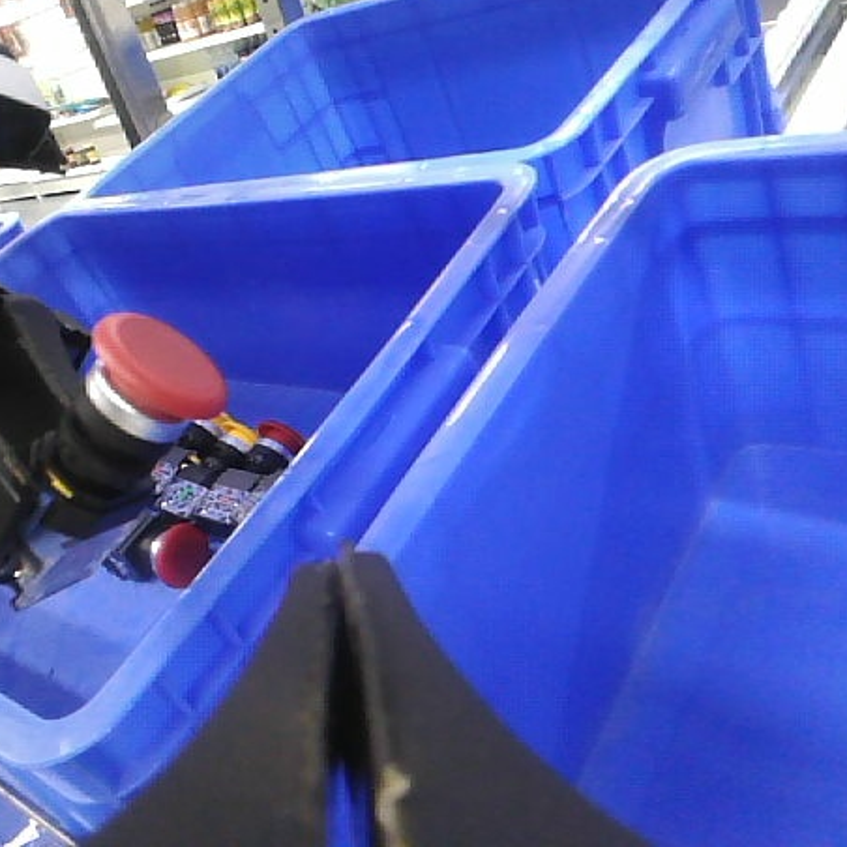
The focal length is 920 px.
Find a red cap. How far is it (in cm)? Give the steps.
Pixel: (182, 551)
Edge pixels: (159, 578), (198, 529)
Size in the image = √((198 - 159)² + (578 - 529)²) = 63 px
Actual size ≈ 3.5 cm
Depth = focal length × actual size / size in the image = 920 × 3.5 / 63 = 51.1 cm
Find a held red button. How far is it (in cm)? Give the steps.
Pixel: (158, 366)
Edge pixels: (102, 321), (212, 417)
Size in the image = √((212 - 102)² + (417 - 321)²) = 146 px
Actual size ≈ 3.6 cm
Depth = focal length × actual size / size in the image = 920 × 3.6 / 146 = 22.7 cm
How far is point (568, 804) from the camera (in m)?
0.065
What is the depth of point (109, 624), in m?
0.558
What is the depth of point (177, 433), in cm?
22.8
